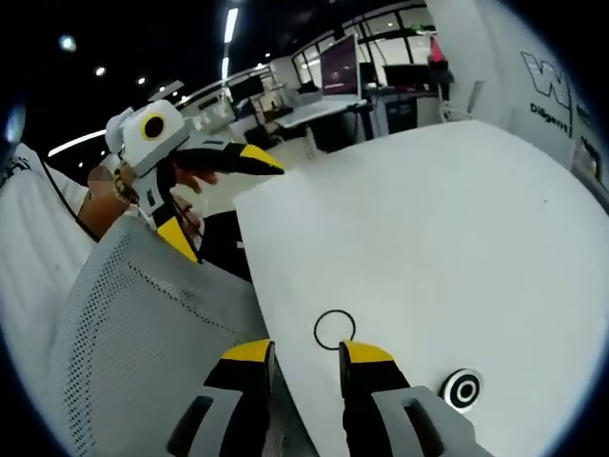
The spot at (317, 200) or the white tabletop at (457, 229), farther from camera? The spot at (317, 200).
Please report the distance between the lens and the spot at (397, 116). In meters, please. 1.617 metres.
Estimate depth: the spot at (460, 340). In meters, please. 0.137 metres.
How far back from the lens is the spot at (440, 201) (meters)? 0.274 metres.
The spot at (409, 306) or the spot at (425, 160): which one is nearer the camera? The spot at (409, 306).
